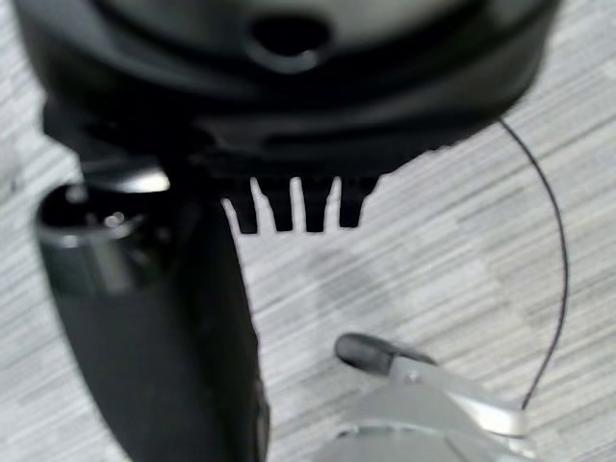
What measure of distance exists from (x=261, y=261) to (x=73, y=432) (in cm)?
62.8

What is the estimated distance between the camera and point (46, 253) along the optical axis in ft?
0.23

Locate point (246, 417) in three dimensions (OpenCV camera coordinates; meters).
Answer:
(-0.023, 0.066, 0.111)

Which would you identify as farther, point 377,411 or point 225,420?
point 377,411

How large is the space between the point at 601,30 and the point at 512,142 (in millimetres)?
298

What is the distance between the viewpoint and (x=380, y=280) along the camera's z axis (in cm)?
60.6

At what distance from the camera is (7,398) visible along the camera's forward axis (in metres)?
0.78

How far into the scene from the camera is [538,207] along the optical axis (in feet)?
1.86

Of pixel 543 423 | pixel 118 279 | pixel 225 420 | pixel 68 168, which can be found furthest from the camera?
pixel 68 168

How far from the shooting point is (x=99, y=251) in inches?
2.74

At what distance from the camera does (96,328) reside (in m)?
0.08

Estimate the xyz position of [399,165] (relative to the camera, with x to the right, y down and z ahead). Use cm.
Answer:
(2.6, -2.1, 8.2)

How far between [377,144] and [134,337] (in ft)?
0.26

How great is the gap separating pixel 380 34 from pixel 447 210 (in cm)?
61.9

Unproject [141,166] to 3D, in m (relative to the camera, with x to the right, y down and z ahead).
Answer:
(-0.036, -0.016, 0.063)

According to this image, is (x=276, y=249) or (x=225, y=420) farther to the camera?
(x=276, y=249)

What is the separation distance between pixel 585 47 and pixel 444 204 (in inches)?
16.80

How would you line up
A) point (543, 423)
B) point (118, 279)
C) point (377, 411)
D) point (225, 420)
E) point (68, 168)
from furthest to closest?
point (68, 168) > point (543, 423) > point (377, 411) > point (225, 420) > point (118, 279)

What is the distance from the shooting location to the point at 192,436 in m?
0.10

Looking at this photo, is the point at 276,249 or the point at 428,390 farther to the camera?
the point at 276,249

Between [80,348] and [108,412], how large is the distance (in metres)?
0.03

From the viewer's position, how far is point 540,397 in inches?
21.10

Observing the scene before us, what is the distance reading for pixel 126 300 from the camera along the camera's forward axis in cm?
7.5
